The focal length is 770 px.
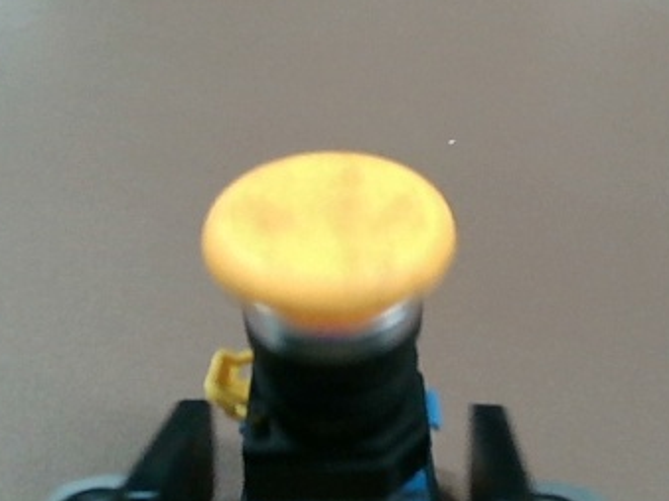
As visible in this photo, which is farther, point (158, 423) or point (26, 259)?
point (26, 259)

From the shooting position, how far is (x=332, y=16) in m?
0.39

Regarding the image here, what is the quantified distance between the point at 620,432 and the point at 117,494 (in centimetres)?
11.2

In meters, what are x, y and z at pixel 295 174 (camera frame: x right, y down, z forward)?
(-0.006, -0.012, 0.120)

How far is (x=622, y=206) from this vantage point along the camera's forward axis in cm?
25.0

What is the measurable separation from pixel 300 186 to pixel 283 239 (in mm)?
12

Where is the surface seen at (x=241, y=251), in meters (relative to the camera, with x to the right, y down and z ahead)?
(-0.013, 0.000, 0.108)

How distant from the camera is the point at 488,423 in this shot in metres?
0.15

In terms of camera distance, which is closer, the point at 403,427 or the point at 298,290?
the point at 298,290

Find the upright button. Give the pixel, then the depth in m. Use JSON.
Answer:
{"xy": [334, 357], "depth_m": 0.111}

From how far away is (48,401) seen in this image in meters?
0.19

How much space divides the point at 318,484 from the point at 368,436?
0.01 meters

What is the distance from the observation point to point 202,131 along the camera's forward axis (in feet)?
0.96

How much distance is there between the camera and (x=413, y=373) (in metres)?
0.13

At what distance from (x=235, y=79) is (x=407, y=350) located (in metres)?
0.23

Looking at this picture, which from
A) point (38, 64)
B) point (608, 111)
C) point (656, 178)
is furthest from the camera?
point (38, 64)

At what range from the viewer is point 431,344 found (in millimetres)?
200

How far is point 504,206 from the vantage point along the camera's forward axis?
251 mm
